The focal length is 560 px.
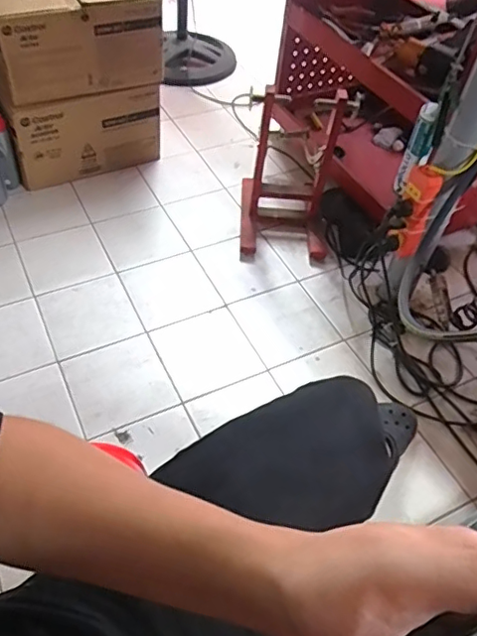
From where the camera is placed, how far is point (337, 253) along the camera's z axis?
1.537 metres

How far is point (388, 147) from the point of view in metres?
1.773

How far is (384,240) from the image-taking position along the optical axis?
48.02 inches

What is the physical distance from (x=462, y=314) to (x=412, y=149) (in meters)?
0.392

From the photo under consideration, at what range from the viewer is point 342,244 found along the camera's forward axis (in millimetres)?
1583

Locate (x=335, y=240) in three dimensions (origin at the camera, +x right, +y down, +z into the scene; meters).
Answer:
(0.274, -0.221, 1.582)

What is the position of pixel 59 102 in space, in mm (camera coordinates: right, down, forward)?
(-478, -576, 1435)

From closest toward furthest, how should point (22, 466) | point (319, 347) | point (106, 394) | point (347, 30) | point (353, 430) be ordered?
1. point (22, 466)
2. point (353, 430)
3. point (106, 394)
4. point (319, 347)
5. point (347, 30)

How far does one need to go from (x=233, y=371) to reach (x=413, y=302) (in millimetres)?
522

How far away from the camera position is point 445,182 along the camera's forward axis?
1077 millimetres

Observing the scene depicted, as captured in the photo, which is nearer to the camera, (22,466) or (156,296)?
(22,466)

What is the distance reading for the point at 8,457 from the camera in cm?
31.9

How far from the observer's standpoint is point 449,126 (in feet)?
3.457

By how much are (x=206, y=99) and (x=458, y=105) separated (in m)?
1.238

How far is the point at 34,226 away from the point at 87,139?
11.62 inches

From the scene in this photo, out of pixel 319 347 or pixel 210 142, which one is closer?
pixel 319 347

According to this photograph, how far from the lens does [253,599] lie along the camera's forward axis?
0.773 ft

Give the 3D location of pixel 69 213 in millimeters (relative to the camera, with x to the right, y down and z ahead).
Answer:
(-479, -295, 1536)

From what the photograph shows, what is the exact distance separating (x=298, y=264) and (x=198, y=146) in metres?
0.608

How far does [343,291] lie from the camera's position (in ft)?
4.686

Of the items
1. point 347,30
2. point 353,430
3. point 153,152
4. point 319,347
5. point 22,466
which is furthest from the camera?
point 153,152

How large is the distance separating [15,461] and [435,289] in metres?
1.196

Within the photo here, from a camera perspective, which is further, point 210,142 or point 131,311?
point 210,142
